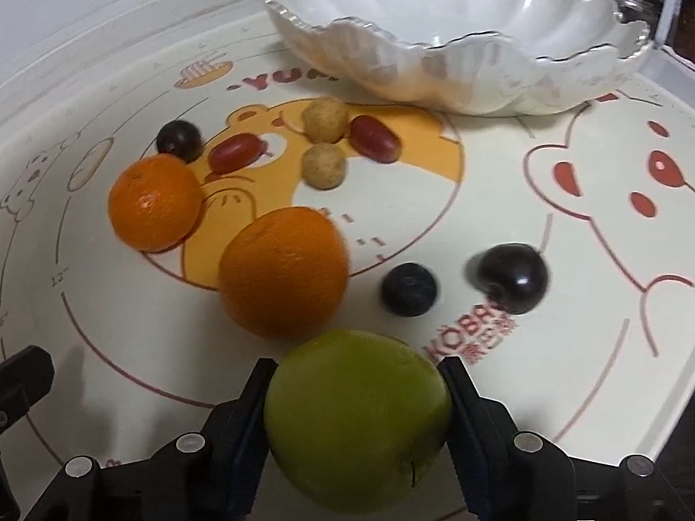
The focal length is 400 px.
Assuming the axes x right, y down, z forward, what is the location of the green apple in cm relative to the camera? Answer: 0.0, 3.4, 7.9
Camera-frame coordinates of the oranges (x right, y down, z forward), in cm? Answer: -2.3, 0.3, 12.0
